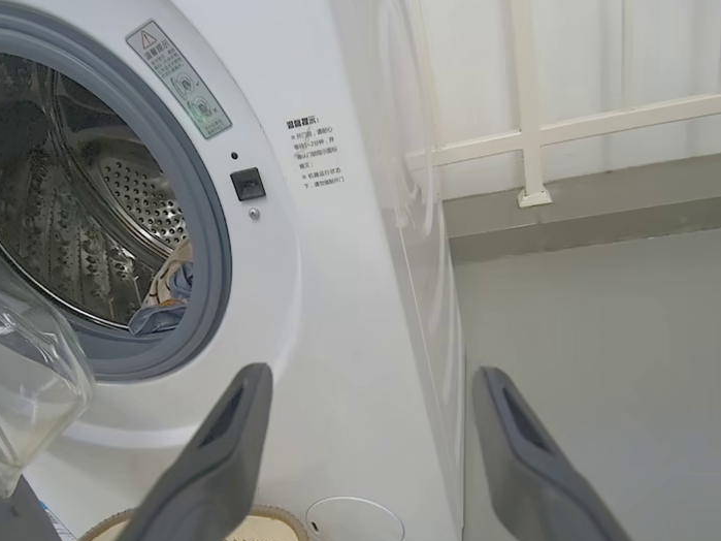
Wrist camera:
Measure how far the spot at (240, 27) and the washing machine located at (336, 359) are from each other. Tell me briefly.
Straight line: 247 mm.
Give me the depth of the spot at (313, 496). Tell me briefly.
489 mm or so.
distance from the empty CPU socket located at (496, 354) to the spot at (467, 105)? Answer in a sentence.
I don't see any empty CPU socket in this image.
